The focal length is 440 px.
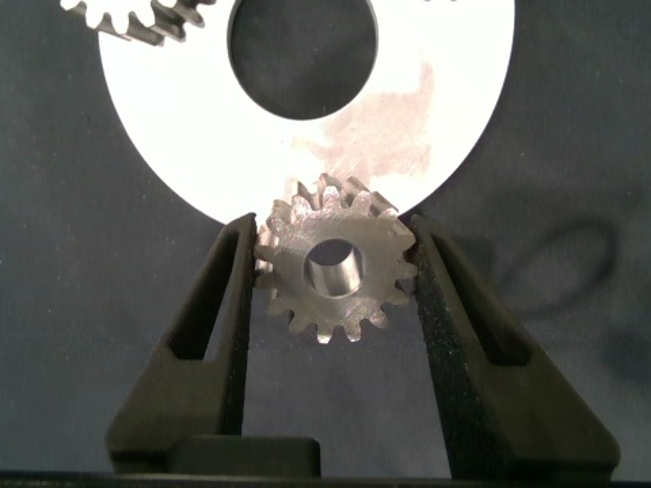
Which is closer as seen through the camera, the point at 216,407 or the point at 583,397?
the point at 216,407

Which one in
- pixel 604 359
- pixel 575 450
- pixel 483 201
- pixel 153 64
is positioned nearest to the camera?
pixel 575 450

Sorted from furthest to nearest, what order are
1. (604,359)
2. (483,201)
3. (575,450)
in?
(604,359)
(483,201)
(575,450)

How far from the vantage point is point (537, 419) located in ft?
0.23

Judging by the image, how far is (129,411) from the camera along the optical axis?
6.6cm

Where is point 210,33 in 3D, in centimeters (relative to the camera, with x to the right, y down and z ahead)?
(-3.9, -7.1, 14.5)

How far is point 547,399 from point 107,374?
0.18 metres

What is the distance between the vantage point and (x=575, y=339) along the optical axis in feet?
0.64

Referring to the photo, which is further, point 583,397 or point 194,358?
point 583,397

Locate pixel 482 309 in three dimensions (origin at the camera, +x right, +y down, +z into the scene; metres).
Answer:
(0.032, 0.014, 0.093)

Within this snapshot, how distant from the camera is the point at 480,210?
0.572 feet

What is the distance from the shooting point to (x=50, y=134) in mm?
158

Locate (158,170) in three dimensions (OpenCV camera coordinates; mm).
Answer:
(-62, -27, 158)

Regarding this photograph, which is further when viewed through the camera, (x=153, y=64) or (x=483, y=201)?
(x=483, y=201)

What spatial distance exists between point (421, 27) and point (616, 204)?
0.334 feet

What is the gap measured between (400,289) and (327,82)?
3.29 inches

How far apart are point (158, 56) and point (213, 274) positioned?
0.309 ft

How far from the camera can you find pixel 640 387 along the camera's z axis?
201 mm

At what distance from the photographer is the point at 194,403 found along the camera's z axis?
68 mm

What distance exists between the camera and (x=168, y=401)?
0.07 meters

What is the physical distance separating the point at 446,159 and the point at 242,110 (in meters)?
0.07

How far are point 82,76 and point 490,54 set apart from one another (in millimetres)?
143

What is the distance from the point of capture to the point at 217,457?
5.9cm
